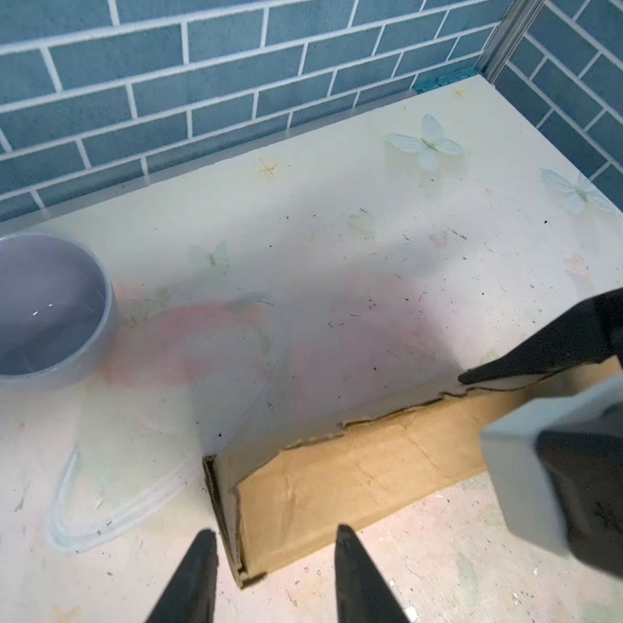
**Say the cup is blown rightward. Does it drift toward the edge or the middle of the image?**
the middle

**Suppose the planner mirrors the frame horizontally. Which side, right or left, holds the cup?**
right

